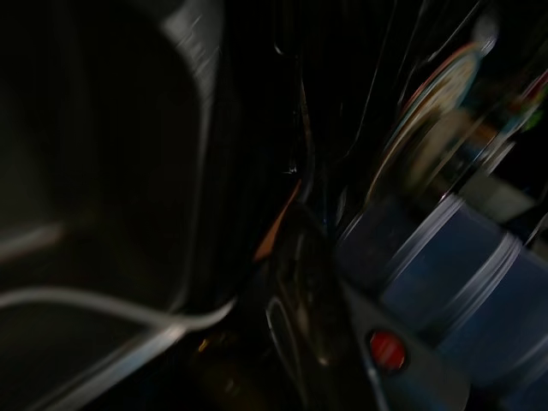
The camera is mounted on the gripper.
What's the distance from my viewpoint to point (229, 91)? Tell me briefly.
The range from the camera to point (229, 91) is 21.7 cm.
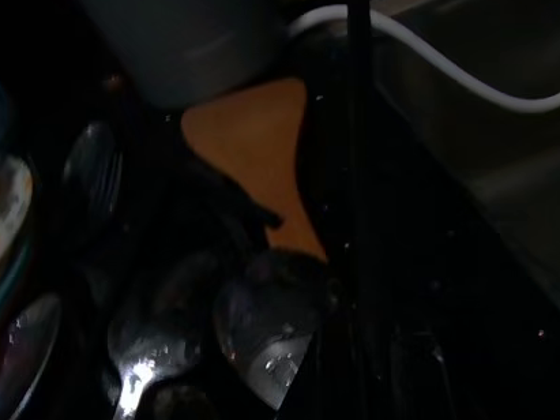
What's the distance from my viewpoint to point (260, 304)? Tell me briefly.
The range from the camera to point (260, 304) is 19.0 cm.
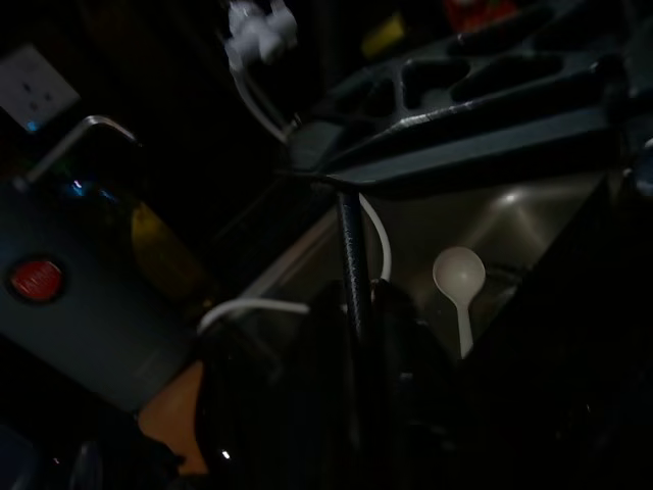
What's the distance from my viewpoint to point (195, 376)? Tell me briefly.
The range from the camera to point (195, 376) is 37.9 cm.
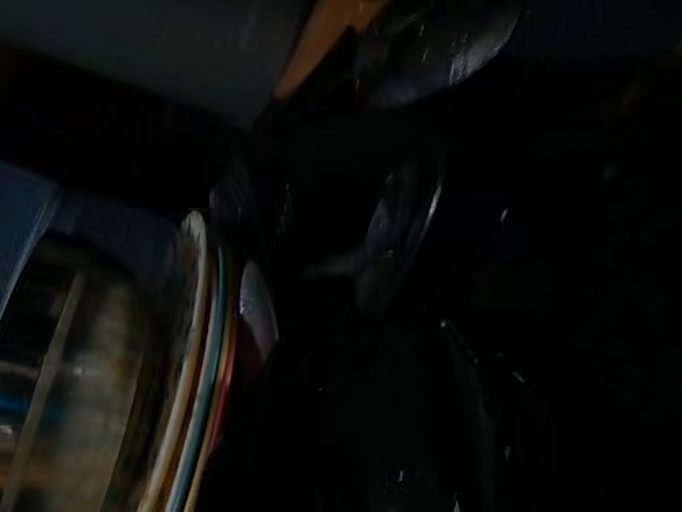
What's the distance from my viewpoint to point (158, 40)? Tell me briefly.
The range from the camera to point (158, 40) is 33.8 cm.
